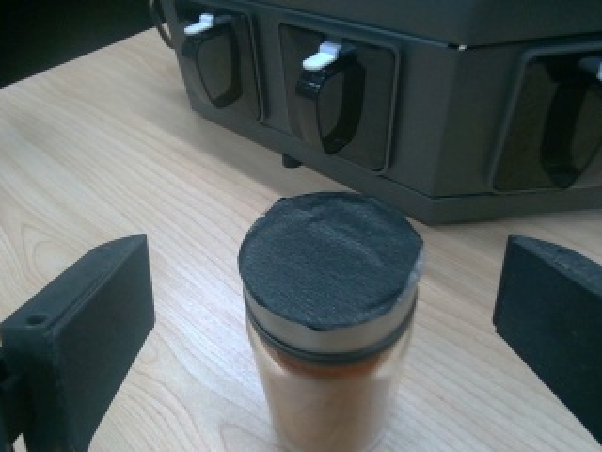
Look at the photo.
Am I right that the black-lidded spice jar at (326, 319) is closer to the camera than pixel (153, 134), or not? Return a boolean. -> true
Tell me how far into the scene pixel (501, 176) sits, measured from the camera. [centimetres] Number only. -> 23.3
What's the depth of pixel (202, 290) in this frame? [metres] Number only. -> 0.251
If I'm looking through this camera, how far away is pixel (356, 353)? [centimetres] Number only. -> 12.1
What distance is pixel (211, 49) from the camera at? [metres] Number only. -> 0.293
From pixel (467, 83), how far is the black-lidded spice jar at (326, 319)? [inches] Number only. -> 5.6
